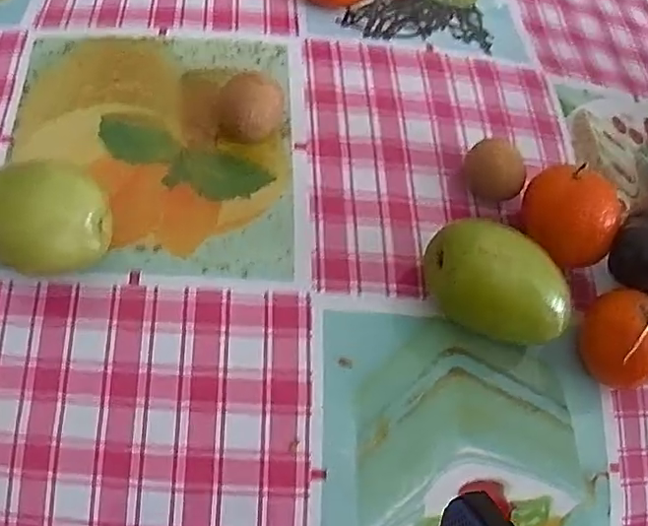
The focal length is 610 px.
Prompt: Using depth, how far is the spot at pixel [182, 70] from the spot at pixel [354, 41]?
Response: 8.1 cm

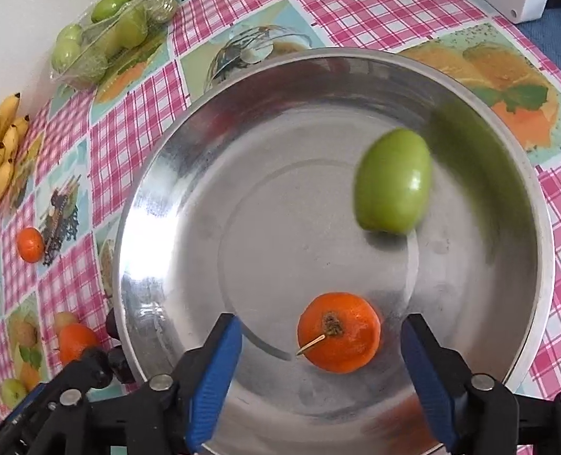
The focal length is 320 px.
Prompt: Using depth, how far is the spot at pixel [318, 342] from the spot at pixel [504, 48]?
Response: 22.7 cm

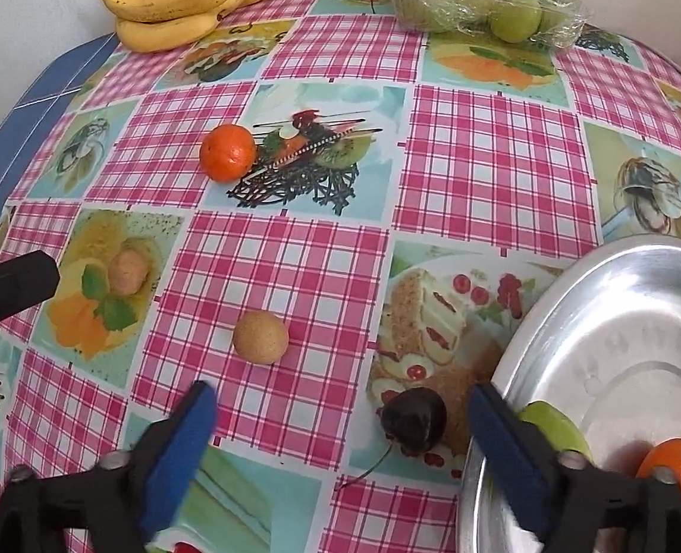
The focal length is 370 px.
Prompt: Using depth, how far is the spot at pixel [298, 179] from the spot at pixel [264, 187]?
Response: 2.2 cm

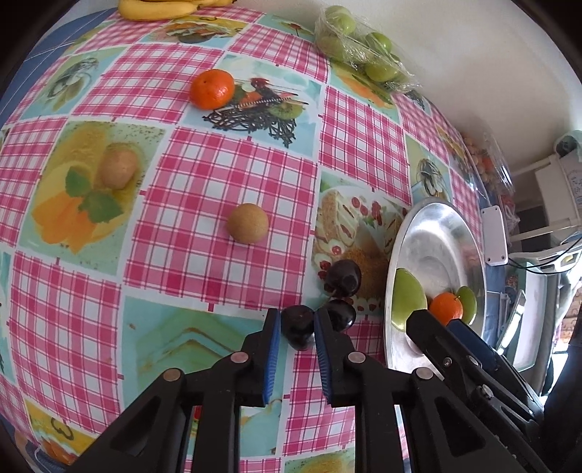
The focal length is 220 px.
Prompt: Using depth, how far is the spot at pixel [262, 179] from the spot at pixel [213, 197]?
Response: 3.9 cm

